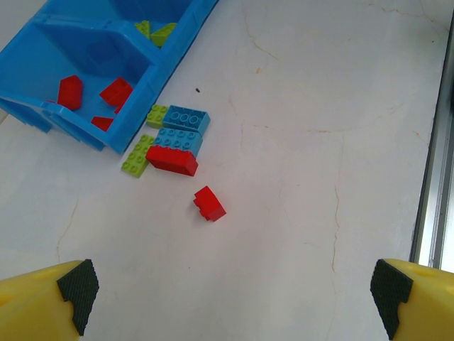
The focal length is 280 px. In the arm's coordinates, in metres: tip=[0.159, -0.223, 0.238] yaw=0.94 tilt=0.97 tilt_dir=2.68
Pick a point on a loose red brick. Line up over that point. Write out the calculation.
Loose red brick: at (210, 203)
Where the gripper would land: (284, 305)
Gap right in the picture: about -0.071 m
Gap up in the picture: about 0.106 m
Picture right, in the arm's axes = (cos(yaw), sin(yaw)) = (cos(0.94), sin(0.94)) = (0.590, 0.808)
Picture up, in the arm's axes = (-sin(yaw), cos(yaw)) = (-0.808, 0.590)
Move = gap right * picture right + gap up * picture up = -0.071 * (0.590, 0.808) + 0.106 * (-0.808, 0.590) = (-0.128, 0.005) m
Target = tip + move = (0.159, -0.223) + (-0.128, 0.005) = (0.031, -0.218) m
Distance to move = sqrt((-0.128)^2 + 0.005^2) = 0.128 m
Lined up before the move (within 0.02 m)? 0.128 >= 0.02, so no
